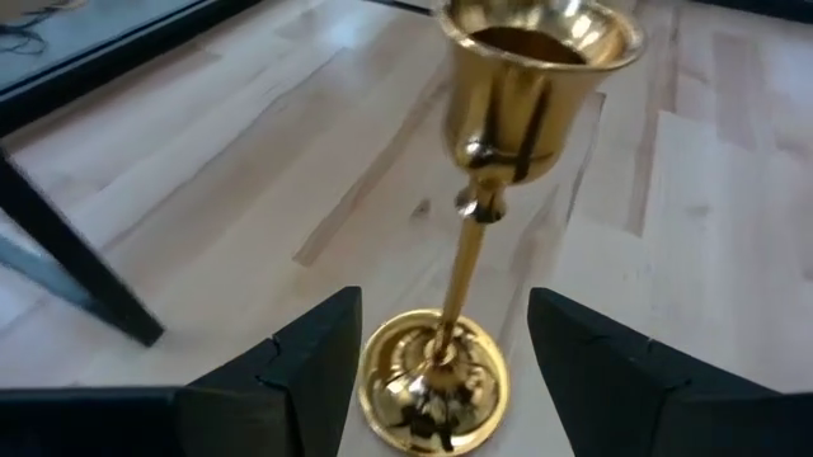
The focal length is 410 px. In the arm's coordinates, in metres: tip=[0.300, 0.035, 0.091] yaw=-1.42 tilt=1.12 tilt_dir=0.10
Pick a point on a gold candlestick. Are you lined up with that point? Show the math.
Gold candlestick: pixel (445, 382)
Spot straight below the gripper: (416, 416)
Offset right in the image ~ 0.012 m
Offset up in the image ~ 0.012 m
Image right, in the arm's axes = (cos(yaw), sin(yaw)) = (cos(-1.42), sin(-1.42)) = (0.150, -0.989)
Image up, in the arm's axes = (-sin(yaw), cos(yaw)) = (0.989, 0.150)
Move = offset right * image right + offset up * image up = 0.012 * (0.150, -0.989) + 0.012 * (0.989, 0.150) = (0.014, -0.010) m
Goal = tip + move = (0.300, 0.035) + (0.014, -0.010) = (0.314, 0.025) m
Length of the move = sqrt(0.014**2 + (-0.010)**2) = 0.017 m
Lined up (within 0.02 m)? 0.017 < 0.02, so yes
